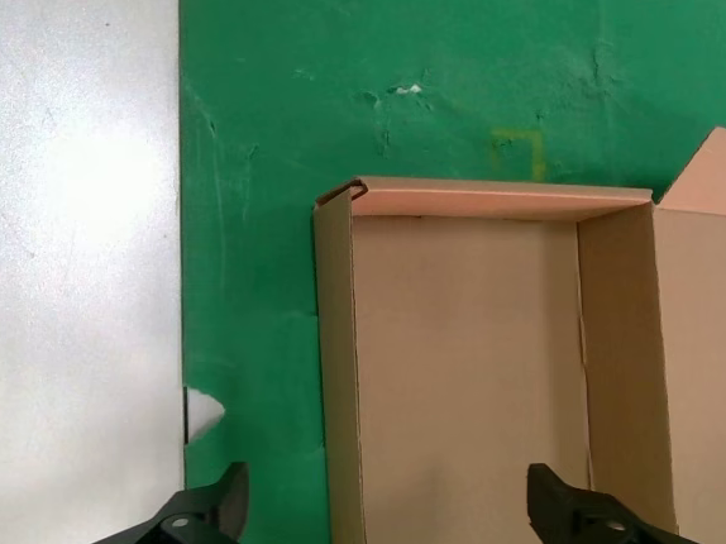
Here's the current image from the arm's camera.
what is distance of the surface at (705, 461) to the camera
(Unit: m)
0.282m

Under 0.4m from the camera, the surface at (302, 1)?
yes

